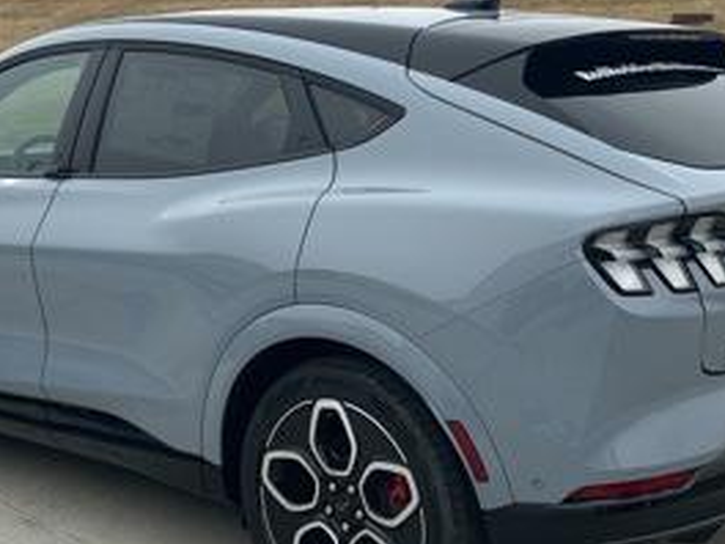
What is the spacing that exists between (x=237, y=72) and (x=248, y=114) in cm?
15

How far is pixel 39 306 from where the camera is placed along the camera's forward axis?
167 inches

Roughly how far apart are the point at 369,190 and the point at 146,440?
1.08m

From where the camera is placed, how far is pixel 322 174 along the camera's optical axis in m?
3.55

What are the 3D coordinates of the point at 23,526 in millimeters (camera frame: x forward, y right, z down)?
(4399, -1084, 812)

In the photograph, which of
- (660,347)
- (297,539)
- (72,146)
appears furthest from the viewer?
(72,146)

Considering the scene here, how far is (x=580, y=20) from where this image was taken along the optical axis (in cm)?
390

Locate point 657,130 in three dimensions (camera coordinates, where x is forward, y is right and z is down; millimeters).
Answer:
(3386, 712, -340)

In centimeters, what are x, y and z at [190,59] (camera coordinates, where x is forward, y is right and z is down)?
(402, -49, -61)

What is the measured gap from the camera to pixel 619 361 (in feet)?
9.83

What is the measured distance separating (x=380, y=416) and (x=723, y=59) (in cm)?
157

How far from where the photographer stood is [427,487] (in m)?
3.27

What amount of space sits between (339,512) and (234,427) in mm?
434

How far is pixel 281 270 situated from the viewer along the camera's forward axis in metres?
3.50

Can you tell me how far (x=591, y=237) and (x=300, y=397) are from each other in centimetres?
90

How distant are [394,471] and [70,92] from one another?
5.73 ft

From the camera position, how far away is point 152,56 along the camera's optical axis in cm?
412

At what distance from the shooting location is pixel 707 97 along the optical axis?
372 centimetres

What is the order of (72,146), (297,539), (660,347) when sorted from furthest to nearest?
(72,146), (297,539), (660,347)

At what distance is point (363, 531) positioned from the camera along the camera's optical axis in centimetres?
344

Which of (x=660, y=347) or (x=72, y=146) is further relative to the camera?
(x=72, y=146)

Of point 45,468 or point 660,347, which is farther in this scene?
point 45,468
